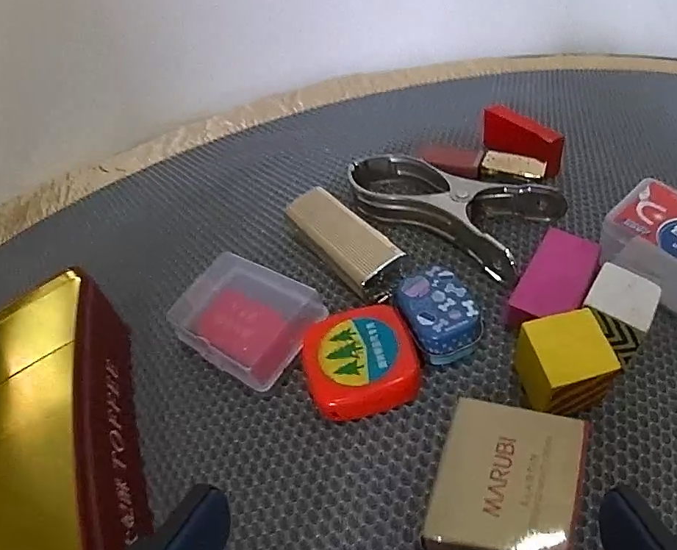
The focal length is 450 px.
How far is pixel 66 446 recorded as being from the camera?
21.1 centimetres

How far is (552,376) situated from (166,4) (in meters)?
0.454

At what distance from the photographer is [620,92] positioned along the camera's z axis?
1.211ft

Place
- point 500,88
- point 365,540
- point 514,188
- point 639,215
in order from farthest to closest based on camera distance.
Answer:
1. point 500,88
2. point 514,188
3. point 639,215
4. point 365,540

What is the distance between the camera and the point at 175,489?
0.182m

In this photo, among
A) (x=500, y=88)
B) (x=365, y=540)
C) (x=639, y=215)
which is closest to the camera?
(x=365, y=540)

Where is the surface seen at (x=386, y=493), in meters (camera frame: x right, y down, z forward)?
(0.017, 0.086, 0.163)

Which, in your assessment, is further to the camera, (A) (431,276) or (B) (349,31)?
(B) (349,31)

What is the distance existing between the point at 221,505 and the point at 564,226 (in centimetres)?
23.6

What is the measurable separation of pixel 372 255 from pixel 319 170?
13.0cm

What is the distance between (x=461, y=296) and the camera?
19.5 centimetres

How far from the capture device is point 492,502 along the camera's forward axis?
0.358 ft

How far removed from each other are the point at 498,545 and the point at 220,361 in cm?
15.1

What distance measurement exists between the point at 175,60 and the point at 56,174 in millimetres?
192

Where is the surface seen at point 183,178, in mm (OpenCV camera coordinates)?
(-137, -87, 376)

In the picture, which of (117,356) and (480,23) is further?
(480,23)

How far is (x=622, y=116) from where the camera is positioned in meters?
0.335

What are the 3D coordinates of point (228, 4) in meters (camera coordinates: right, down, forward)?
(-0.118, -0.270, 0.384)

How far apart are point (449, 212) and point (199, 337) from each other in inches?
5.70

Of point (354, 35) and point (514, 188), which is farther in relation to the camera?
point (354, 35)

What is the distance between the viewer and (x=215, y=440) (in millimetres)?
196

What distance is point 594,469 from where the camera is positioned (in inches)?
5.93

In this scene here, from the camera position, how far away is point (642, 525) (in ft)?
0.229
